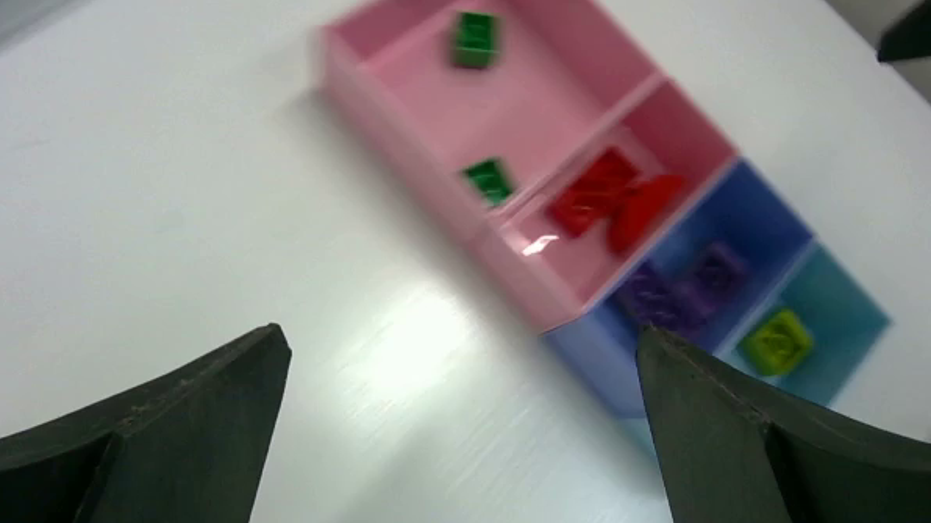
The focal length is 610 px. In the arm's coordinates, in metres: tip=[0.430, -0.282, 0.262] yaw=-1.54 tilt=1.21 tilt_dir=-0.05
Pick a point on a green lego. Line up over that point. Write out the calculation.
Green lego: at (778, 344)
Going straight down, the gripper lands at: (395, 421)
Gap right in the picture: about 0.268 m
Gap up in the picture: about 0.054 m
Picture right, in the arm's axes = (cos(yaw), sin(yaw)) = (cos(-1.54), sin(-1.54)) = (0.031, -1.000)
Picture up, in the arm's axes = (-sin(yaw), cos(yaw)) = (1.000, 0.031)
Move = gap right * picture right + gap up * picture up = 0.268 * (0.031, -1.000) + 0.054 * (1.000, 0.031) = (0.062, -0.266) m
Target = tip + move = (0.430, -0.282) + (0.062, -0.266) = (0.492, -0.548) m
Length of the move = sqrt(0.062^2 + (-0.266)^2) = 0.273 m
Lined up before the move (within 0.02 m)? 0.273 >= 0.02, so no
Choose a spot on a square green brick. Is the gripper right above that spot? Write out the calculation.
Square green brick: at (486, 175)
Going straight down, the gripper lands at: (395, 421)
Gap right in the picture: about 0.054 m
Gap up in the picture: about 0.161 m
Picture right, in the arm's axes = (cos(yaw), sin(yaw)) = (cos(-1.54), sin(-1.54)) = (0.031, -1.000)
Picture up, in the arm's axes = (-sin(yaw), cos(yaw)) = (1.000, 0.031)
Move = gap right * picture right + gap up * picture up = 0.054 * (0.031, -1.000) + 0.161 * (1.000, 0.031) = (0.163, -0.049) m
Target = tip + move = (0.430, -0.282) + (0.163, -0.049) = (0.593, -0.331) m
Length of the move = sqrt(0.163^2 + (-0.049)^2) = 0.170 m
Lined up (within 0.02 m)? 0.170 >= 0.02, so no
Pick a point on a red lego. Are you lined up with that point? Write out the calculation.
Red lego: at (645, 200)
Going straight down, the gripper lands at: (395, 421)
Gap right in the picture: about 0.165 m
Gap up in the picture: about 0.147 m
Picture right, in the arm's axes = (cos(yaw), sin(yaw)) = (cos(-1.54), sin(-1.54)) = (0.031, -1.000)
Picture up, in the arm's axes = (-sin(yaw), cos(yaw)) = (1.000, 0.031)
Move = gap right * picture right + gap up * picture up = 0.165 * (0.031, -1.000) + 0.147 * (1.000, 0.031) = (0.152, -0.160) m
Target = tip + move = (0.430, -0.282) + (0.152, -0.160) = (0.582, -0.442) m
Length of the move = sqrt(0.152^2 + (-0.160)^2) = 0.221 m
Lined up (within 0.02 m)? 0.221 >= 0.02, so no
